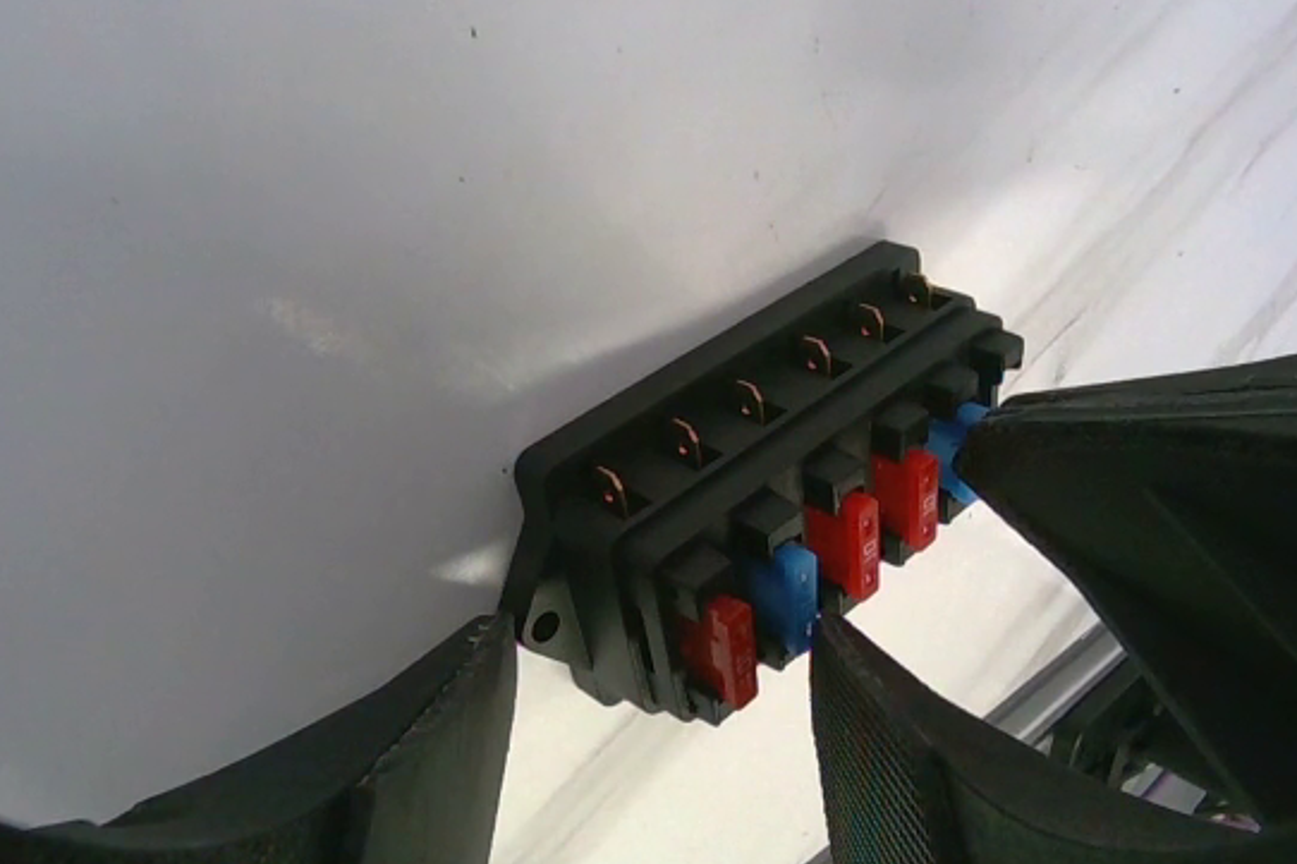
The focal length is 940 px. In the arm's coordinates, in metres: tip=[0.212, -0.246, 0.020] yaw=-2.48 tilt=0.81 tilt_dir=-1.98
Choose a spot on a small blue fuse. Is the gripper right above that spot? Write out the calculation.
Small blue fuse: pixel (786, 585)
Going straight down, the gripper lands at: (620, 624)
Error right in the image: about 0.016 m
Error up in the image: about 0.011 m
Image right, in the arm's axes = (cos(yaw), sin(yaw)) = (cos(-2.48), sin(-2.48)) = (-0.789, -0.614)
Image up, in the arm's axes = (-sin(yaw), cos(yaw)) = (0.614, -0.789)
Move = error right * image right + error up * image up = 0.016 * (-0.789, -0.614) + 0.011 * (0.614, -0.789) = (-0.006, -0.019) m
Target = tip + move = (0.212, -0.246) + (-0.006, -0.019) = (0.206, -0.265) m
Length of the move = sqrt((-0.006)^2 + (-0.019)^2) = 0.01992 m
Lined up (within 0.02 m)? 0.01992 < 0.02, so yes
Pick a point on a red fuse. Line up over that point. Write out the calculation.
Red fuse: pixel (843, 537)
Going straight down, the gripper lands at: (620, 624)
Error right in the image: about 0.030 m
Error up in the image: about 0.012 m
Image right, in the arm's axes = (cos(yaw), sin(yaw)) = (cos(-2.48), sin(-2.48)) = (-0.789, -0.614)
Image up, in the arm's axes = (-sin(yaw), cos(yaw)) = (0.614, -0.789)
Move = error right * image right + error up * image up = 0.030 * (-0.789, -0.614) + 0.012 * (0.614, -0.789) = (-0.016, -0.028) m
Target = tip + move = (0.212, -0.246) + (-0.016, -0.028) = (0.196, -0.274) m
Length of the move = sqrt((-0.016)^2 + (-0.028)^2) = 0.032 m
Lined up before moving (within 0.02 m)? 0.032 >= 0.02, so no
